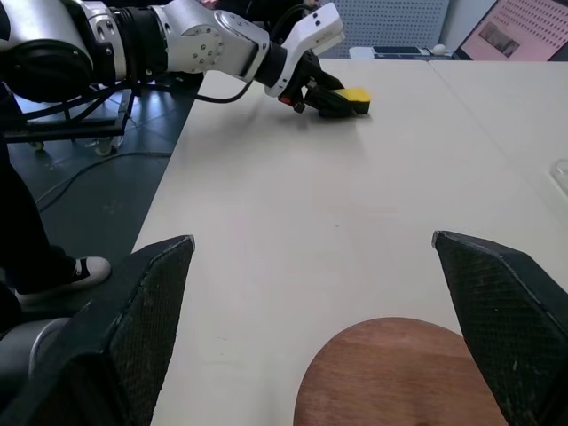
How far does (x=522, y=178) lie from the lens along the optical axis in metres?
0.38

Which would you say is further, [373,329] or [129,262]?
[373,329]

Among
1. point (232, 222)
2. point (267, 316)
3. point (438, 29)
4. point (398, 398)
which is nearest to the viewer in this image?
point (398, 398)

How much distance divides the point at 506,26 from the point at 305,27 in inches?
30.81

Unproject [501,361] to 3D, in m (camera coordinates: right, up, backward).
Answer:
(0.047, -0.031, -0.072)

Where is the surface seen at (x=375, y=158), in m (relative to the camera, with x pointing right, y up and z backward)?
(0.113, 0.064, -0.404)

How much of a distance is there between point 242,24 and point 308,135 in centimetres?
14.5

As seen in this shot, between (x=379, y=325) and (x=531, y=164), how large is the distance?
30.6 cm

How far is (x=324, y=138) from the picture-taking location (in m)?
0.43

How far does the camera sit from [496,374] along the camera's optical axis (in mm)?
73

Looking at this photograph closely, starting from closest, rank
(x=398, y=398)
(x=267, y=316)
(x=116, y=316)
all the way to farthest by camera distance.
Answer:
(x=116, y=316), (x=398, y=398), (x=267, y=316)

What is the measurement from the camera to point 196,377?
8.66 inches

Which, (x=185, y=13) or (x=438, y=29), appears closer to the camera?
(x=185, y=13)

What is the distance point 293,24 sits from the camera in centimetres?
41.7

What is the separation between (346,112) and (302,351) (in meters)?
0.32

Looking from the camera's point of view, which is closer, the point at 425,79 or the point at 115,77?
the point at 115,77

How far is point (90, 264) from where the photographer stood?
1.16 metres

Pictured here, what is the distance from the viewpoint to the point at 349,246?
0.995 feet

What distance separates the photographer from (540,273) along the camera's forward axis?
0.229 ft

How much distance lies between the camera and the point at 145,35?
0.32m

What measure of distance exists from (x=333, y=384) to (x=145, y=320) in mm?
174

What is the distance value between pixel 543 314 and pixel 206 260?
25.1 cm

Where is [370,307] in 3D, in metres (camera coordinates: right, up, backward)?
(0.069, -0.070, -0.259)
